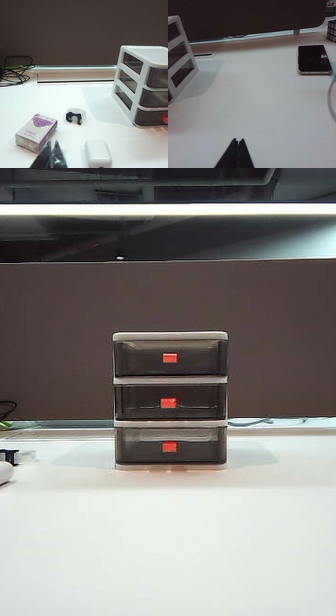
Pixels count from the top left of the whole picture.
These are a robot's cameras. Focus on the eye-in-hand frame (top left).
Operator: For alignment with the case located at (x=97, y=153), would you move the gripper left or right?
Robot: Right
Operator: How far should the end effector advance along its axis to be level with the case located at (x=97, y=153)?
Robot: 12.0 centimetres
